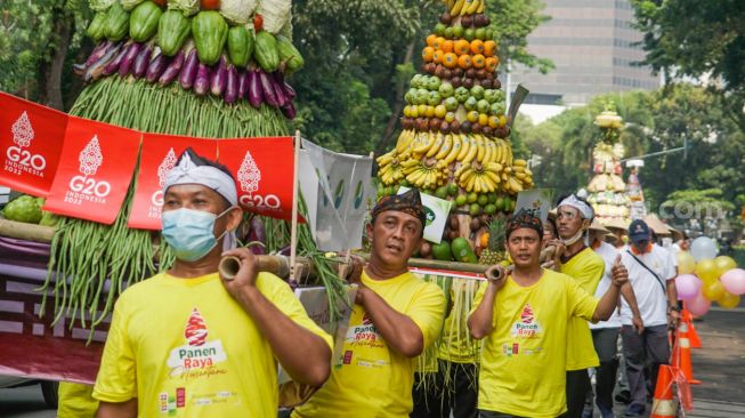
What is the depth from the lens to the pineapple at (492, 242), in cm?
990.6
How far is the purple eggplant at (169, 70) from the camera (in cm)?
576.2
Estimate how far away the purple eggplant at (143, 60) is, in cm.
578.1
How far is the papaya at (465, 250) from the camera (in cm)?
1003.9
